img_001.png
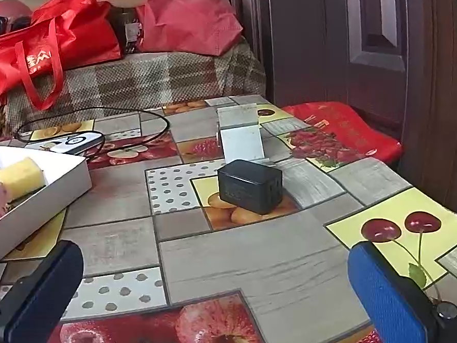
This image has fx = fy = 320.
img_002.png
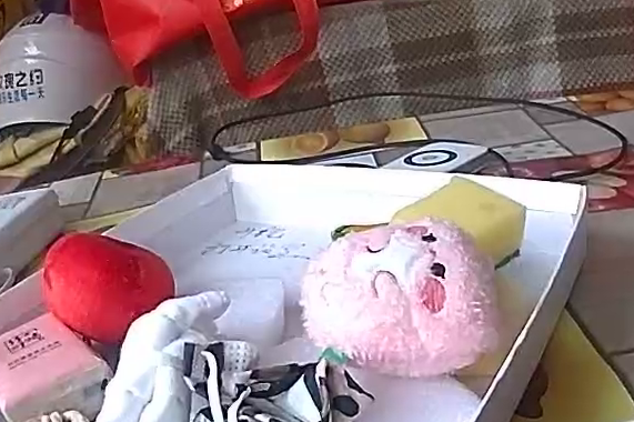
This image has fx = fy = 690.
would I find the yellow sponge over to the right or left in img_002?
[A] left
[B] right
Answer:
[B]
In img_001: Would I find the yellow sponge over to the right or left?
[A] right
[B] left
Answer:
[B]
